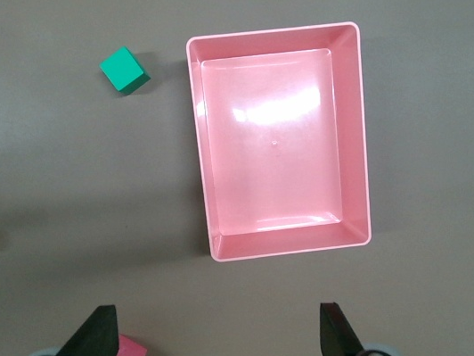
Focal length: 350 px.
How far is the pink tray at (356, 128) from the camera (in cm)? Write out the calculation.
Physical size ≈ 32.3 cm
Edge pixels: (272, 30), (293, 252)
Size in pixels = √((293 - 272)² + (252 - 30)²) = 223 px
Depth = focal length · physical size / size in pixels = 350 · 32.3 / 223 = 50.7 cm
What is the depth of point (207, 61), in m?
0.563
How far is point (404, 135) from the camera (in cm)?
59.2
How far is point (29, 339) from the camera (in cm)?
62.0
